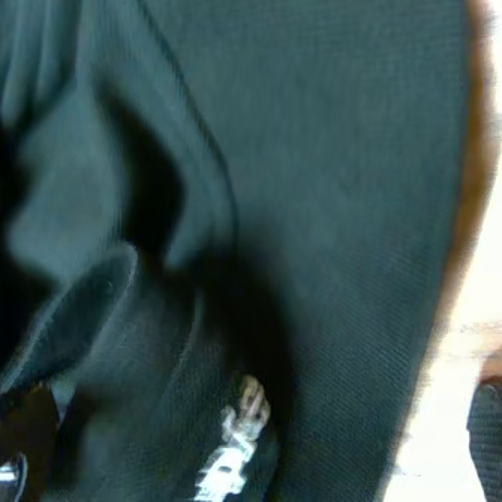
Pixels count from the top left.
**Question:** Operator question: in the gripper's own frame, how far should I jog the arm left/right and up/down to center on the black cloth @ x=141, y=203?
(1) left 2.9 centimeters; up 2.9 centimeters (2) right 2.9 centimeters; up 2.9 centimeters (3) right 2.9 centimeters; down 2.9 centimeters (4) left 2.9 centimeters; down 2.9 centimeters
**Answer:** (1)

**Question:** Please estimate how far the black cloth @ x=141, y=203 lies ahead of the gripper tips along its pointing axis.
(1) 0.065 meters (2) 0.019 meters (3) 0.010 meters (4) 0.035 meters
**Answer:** (4)

